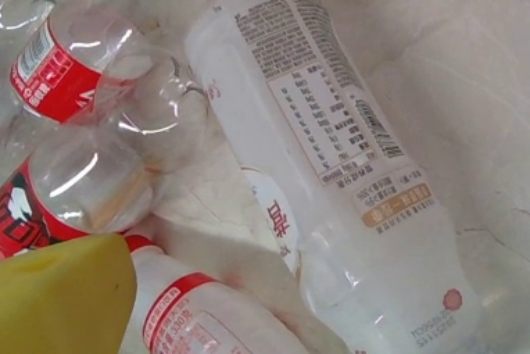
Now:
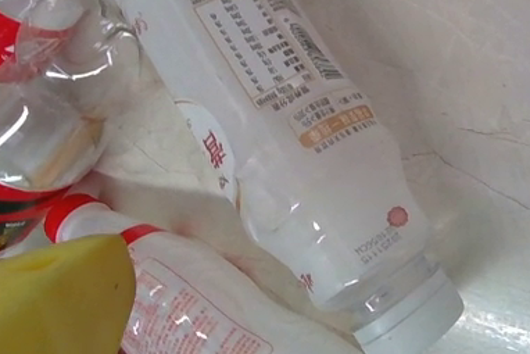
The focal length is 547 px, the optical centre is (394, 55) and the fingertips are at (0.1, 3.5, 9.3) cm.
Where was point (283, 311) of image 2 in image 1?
out of view
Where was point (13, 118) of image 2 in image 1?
[83, 163]
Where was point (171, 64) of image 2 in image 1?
[240, 132]
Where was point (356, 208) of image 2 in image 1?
[413, 289]
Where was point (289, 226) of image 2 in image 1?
[348, 303]
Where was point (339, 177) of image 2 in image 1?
[398, 257]
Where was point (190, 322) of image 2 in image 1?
out of view
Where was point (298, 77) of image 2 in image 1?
[363, 155]
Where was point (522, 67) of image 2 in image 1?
out of view
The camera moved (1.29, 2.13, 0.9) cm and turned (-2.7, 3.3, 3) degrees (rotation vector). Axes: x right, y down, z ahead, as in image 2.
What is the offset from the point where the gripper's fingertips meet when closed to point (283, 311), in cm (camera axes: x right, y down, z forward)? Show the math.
Match in image 1: out of view, so can't triangulate
Estimated depth ~ 23.2 cm
Right of the camera = (x - centre x) * depth / focal length = (283 - 394) * 23.2 / 547 = -4.7 cm
Down from the camera = (y - centre y) * depth / focal length = (311 - 55) * 23.2 / 547 = 10.9 cm
From the fingertips = (right, down, depth) - fingertips = (-4.7, 10.9, 23.2) - (0.1, 3.5, 9.3) = (-4.8, 7.4, 13.9) cm
If I closed now, would that point be between the fingertips? no
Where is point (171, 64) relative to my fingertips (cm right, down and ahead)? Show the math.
Match in image 1: (240, 132)
Lens distortion: small
Without the rotation = (240, 132) rotated by (2.7, -3.3, -3) degrees = (210, 116)
Shift in y = 116 - 64 = 52 px
Pixels from centre = 116 - 55 = 61 px
Depth = (focal length * move down - pixels from centre * move ahead) / shift = (547 * 2.13 - 61 * 0.9) / 52 = (1165.11 - 54.9) / 52 = 1110.21 / 52 = 21.4 cm
Right of the camera = (x - centre x) * depth / focal length = (171 - 394) * 21.4 / 547 = -8.7 cm
Down from the camera = (y - centre y) * depth / focal length = (64 - 55) * 21.4 / 547 = 0.4 cm
From the fingertips = (right, down, depth) - fingertips = (-8.7, 0.4, 21.4) - (0.1, 3.5, 9.3) = (-8.8, -3.1, 12.1) cm
If I closed now, would that point be between the fingertips? no
